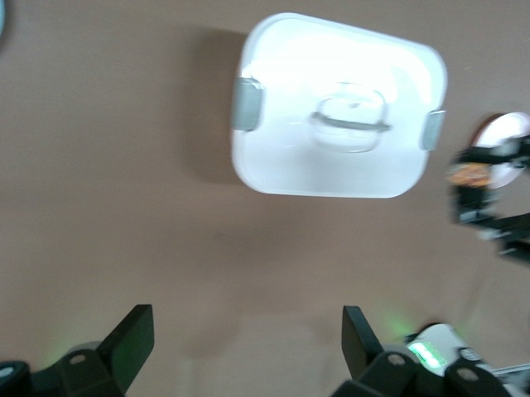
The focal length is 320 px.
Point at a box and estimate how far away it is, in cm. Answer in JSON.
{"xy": [273, 158], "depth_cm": 45.0}
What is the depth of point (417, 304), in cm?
88.7
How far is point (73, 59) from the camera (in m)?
0.468
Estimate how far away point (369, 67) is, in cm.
45.2
